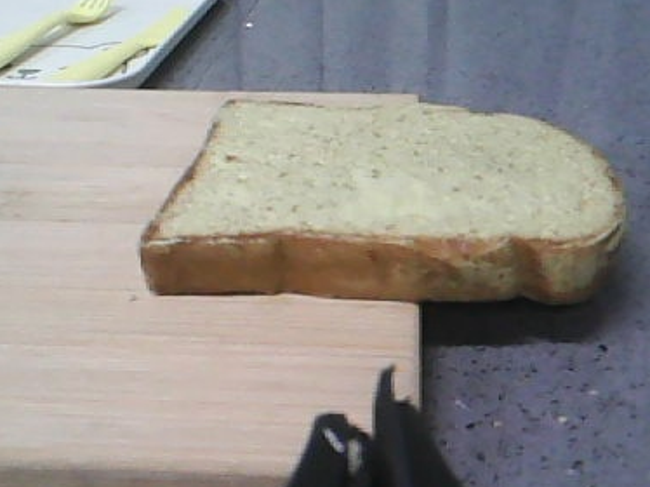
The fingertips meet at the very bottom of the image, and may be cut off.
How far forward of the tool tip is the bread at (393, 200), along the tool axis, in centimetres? Approx. 15.4 centimetres
